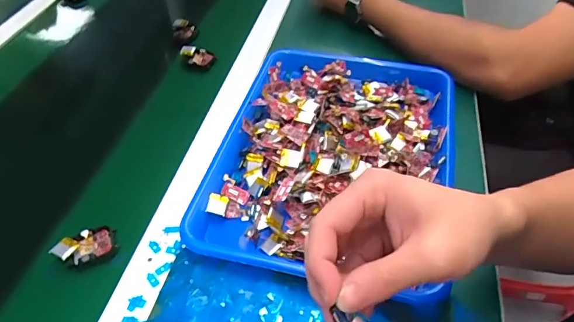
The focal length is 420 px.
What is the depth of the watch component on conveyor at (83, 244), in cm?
40.8
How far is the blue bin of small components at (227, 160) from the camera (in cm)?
47.1
